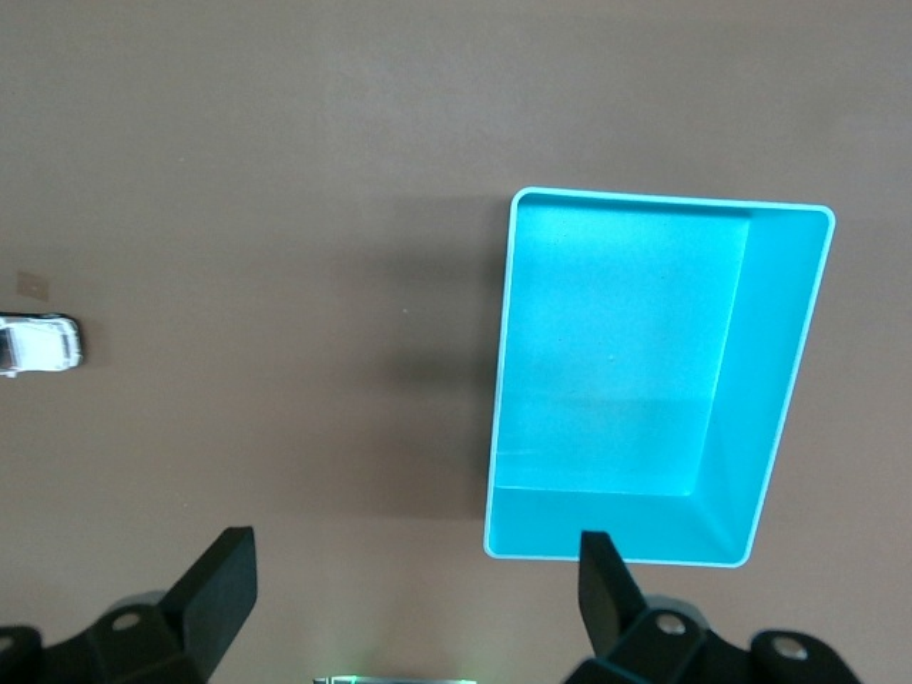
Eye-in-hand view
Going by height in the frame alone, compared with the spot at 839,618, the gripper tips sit higher.
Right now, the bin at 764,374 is 41.5 centimeters from the gripper tips.
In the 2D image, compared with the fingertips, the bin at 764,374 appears higher.
